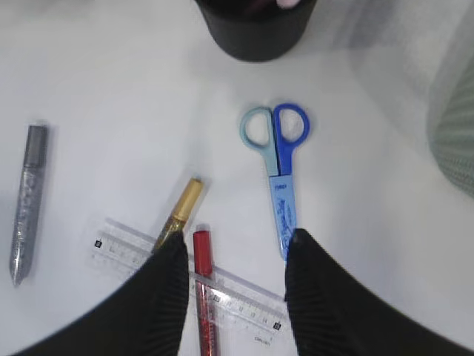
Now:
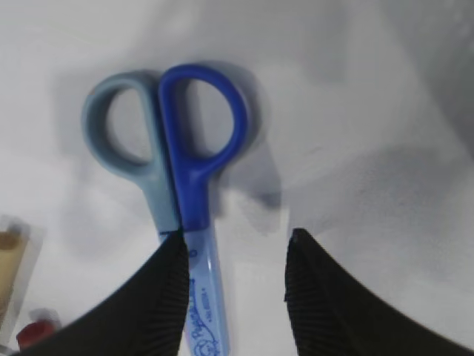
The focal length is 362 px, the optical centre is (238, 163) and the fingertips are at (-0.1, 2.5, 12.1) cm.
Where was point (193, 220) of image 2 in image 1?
[285, 170]
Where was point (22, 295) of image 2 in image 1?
[194, 215]
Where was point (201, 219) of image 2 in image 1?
[288, 170]
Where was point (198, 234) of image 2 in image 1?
[287, 177]
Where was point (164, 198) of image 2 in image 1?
[273, 160]
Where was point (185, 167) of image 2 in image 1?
[283, 144]
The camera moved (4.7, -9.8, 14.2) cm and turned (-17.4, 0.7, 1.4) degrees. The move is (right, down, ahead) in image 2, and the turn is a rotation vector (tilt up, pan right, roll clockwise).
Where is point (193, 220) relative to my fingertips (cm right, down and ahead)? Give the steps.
In image 1: (285, 170)
Lens distortion: small
Corrected for the turn = (285, 170) rotated by (17.4, -0.7, -1.4) degrees = (281, 56)
Parallax in y = 56 - 220 = -164 px
Pixels from centre = 56 - 163 = -107 px
Depth = (focal length × move down - pixels from centre × move ahead) / parallax = (362 × (-9.8) - (-107) × 14.2) / (-164) = (-3547.6 - (-1519.4)) / (-164) = -2028.2 / (-164) = 12.4 cm
Right of the camera = (x - centre x) × depth / focal length = (193 - 238) × 12.4 / 362 = -1.5 cm
Down from the camera = (y - centre y) × depth / focal length = (220 - 163) × 12.4 / 362 = 2.0 cm
From the fingertips = (right, down, depth) - fingertips = (-1.5, 2.0, 12.4) - (-0.1, 2.5, 12.1) = (-1.4, -0.5, 0.3) cm
Between the fingers? maybe
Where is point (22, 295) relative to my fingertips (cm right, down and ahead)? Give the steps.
In image 1: (194, 215)
Lens distortion: small
Corrected for the turn = (194, 215) rotated by (17.4, -0.7, -1.4) degrees = (189, 105)
Parallax in y = 105 - 295 = -190 px
Pixels from centre = 105 - 163 = -58 px
Depth = (focal length × move down - pixels from centre × move ahead) / parallax = (362 × (-9.8) - (-58) × 14.2) / (-190) = (-3547.6 - (-823.6)) / (-190) = -2724 / (-190) = 14.3 cm
Right of the camera = (x - centre x) × depth / focal length = (22 - 238) × 14.3 / 362 = -8.5 cm
Down from the camera = (y - centre y) × depth / focal length = (295 - 163) × 14.3 / 362 = 5.2 cm
From the fingertips = (right, down, depth) - fingertips = (-8.5, 5.2, 14.3) - (-0.1, 2.5, 12.1) = (-8.4, 2.7, 2.2) cm
Between the fingers? no
